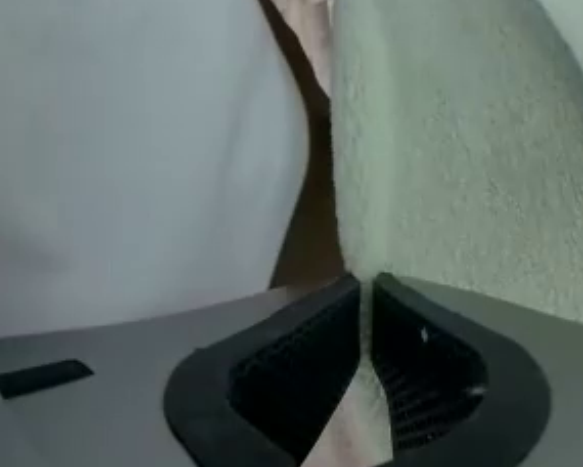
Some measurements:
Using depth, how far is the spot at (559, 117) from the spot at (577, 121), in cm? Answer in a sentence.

The straight-line distance between the spot at (559, 117) and the spot at (577, 121) is 1.0 centimetres.

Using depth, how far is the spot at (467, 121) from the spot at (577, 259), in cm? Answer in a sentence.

The straight-line distance between the spot at (467, 121) and the spot at (577, 259) is 8.0 centimetres.

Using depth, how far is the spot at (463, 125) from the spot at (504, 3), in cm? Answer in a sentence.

The straight-line distance between the spot at (463, 125) and the spot at (504, 3) is 7.7 centimetres.

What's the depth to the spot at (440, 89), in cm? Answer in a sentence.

The distance from the camera to the spot at (440, 89) is 11.8 centimetres.

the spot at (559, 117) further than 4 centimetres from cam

yes

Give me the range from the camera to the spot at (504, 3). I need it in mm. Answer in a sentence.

The z-distance from the camera to the spot at (504, 3) is 103 millimetres.

